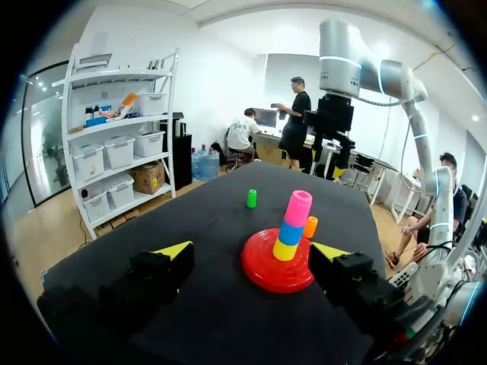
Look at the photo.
Would the green cylinder @ (253, 193) lead if the pink cylinder @ (301, 199) and the green cylinder @ (253, 193) got reeled in toward the camera together?
[A] no [B] yes
Answer: A
Is `depth(the green cylinder @ (253, 193)) - depth(the pink cylinder @ (301, 199))` negative or positive?
[A] positive [B] negative
Answer: A
